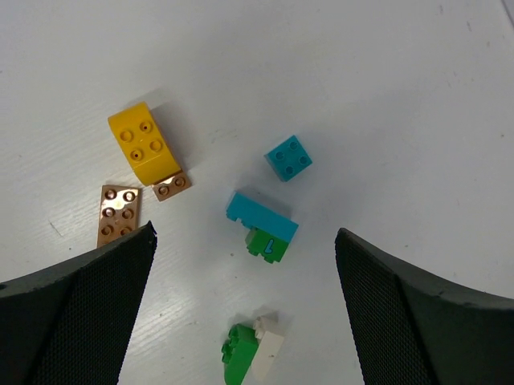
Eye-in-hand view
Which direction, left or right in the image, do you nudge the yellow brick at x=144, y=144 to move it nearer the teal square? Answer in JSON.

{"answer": "right"}

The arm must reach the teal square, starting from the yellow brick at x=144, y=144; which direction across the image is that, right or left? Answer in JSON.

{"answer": "right"}

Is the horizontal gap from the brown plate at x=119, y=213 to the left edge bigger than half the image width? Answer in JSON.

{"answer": "no"}

